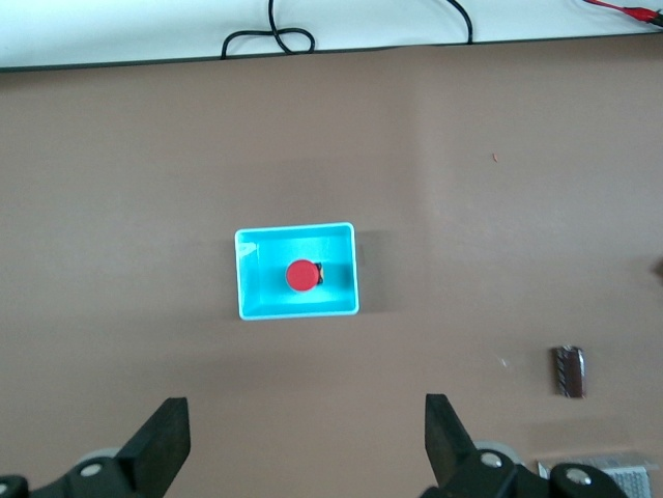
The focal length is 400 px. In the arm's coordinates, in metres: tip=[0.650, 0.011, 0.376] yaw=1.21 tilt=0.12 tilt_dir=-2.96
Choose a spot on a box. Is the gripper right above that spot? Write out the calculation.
Box: at (298, 308)
Spot straight below the gripper: (343, 309)
Offset right in the image ≈ -0.059 m
Offset up in the image ≈ -0.001 m
Image right, in the arm's axes = (cos(yaw), sin(yaw)) = (cos(1.21), sin(1.21)) = (0.353, 0.936)
Image up, in the arm's axes = (-sin(yaw), cos(yaw)) = (-0.936, 0.353)
Move = offset right * image right + offset up * image up = -0.059 * (0.353, 0.936) + (-0.001) * (-0.936, 0.353) = (-0.020, -0.056) m
Target = tip + move = (0.650, 0.011) + (-0.020, -0.056) = (0.630, -0.045) m
Distance to move = sqrt((-0.020)^2 + (-0.056)^2) = 0.059 m
Lined up (within 0.02 m)? 0.059 >= 0.02, so no
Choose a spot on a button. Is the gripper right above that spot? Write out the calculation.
Button: at (303, 274)
Spot straight below the gripper: (343, 309)
Offset right in the image ≈ -0.045 m
Offset up in the image ≈ 0.044 m
Image right, in the arm's axes = (cos(yaw), sin(yaw)) = (cos(1.21), sin(1.21)) = (0.353, 0.936)
Image up, in the arm's axes = (-sin(yaw), cos(yaw)) = (-0.936, 0.353)
Move = offset right * image right + offset up * image up = -0.045 * (0.353, 0.936) + 0.044 * (-0.936, 0.353) = (-0.057, -0.027) m
Target = tip + move = (0.650, 0.011) + (-0.057, -0.027) = (0.593, -0.016) m
Distance to move = sqrt((-0.057)^2 + (-0.027)^2) = 0.063 m
Lined up (within 0.02 m)? 0.063 >= 0.02, so no
